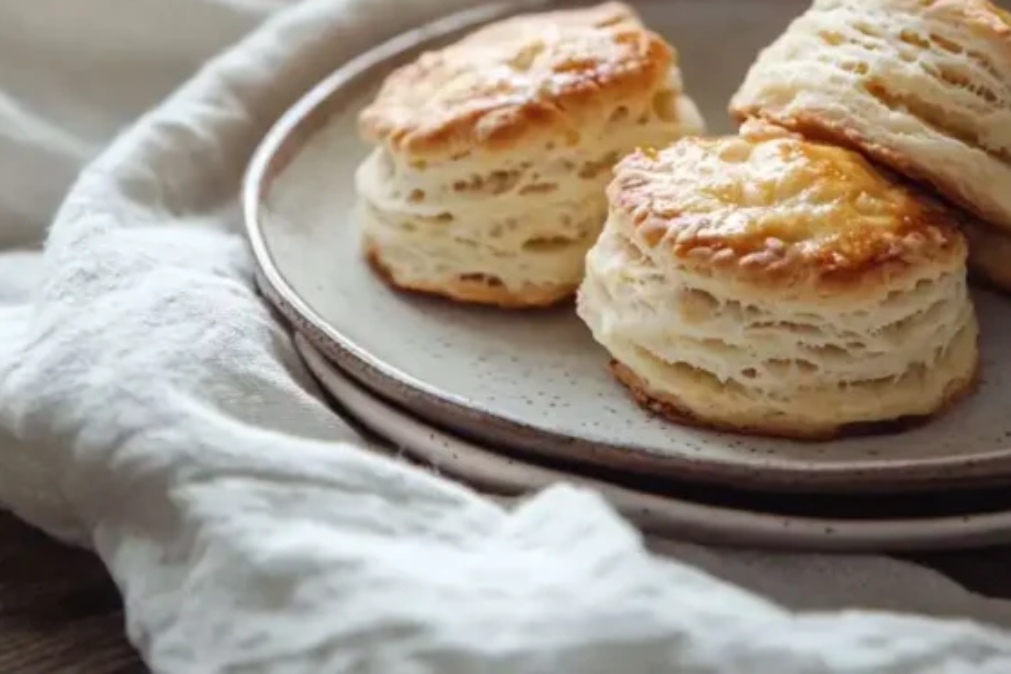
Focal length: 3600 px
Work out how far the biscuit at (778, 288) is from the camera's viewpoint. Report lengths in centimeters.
Approximately 62.3 centimeters.
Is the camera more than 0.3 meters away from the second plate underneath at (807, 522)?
Yes.
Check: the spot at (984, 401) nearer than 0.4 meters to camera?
No.
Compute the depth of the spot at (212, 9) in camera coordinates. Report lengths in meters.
Approximately 0.776 meters.
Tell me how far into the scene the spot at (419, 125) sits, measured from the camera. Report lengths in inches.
Approximately 26.5 inches.
